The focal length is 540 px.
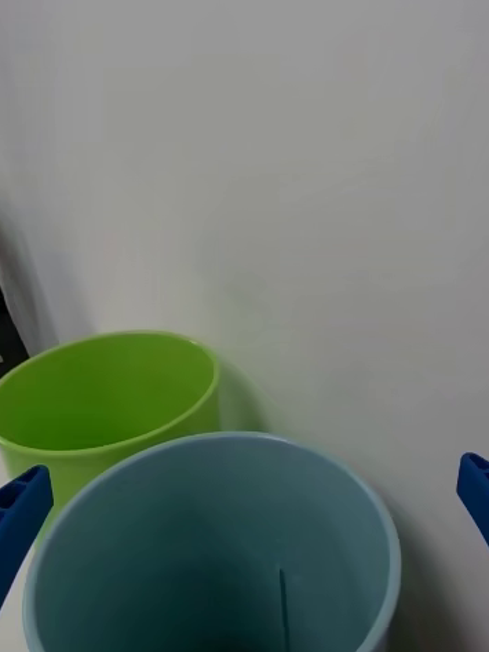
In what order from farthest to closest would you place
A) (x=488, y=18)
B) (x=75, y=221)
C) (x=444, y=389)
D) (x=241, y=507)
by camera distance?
(x=75, y=221) > (x=241, y=507) > (x=444, y=389) > (x=488, y=18)

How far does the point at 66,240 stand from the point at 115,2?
526 mm

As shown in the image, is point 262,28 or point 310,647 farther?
point 310,647

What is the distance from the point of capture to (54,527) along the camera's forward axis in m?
0.260

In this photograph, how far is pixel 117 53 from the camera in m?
0.454

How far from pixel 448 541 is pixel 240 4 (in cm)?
28.9

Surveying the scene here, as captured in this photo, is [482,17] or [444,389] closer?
[482,17]

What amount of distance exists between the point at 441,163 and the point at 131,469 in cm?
22.1

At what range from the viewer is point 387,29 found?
0.661ft

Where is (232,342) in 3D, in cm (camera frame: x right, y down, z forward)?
(-0.9, 1.3, 41.5)

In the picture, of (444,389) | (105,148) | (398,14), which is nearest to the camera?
(398,14)

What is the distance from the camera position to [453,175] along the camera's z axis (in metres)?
0.195

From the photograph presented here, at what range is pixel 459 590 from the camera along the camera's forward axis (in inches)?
10.30

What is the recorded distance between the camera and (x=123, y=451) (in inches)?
12.58

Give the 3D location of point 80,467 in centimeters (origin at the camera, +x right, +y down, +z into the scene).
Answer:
(-9.6, 8.3, 31.8)

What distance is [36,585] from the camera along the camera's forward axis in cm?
23.4

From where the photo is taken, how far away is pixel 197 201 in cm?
39.6

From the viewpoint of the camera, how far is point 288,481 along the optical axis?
313 millimetres

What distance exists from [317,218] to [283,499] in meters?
0.163

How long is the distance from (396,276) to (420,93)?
0.075 metres

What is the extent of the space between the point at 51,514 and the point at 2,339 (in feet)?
9.635

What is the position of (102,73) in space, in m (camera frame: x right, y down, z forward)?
(-0.133, -0.237, 0.505)
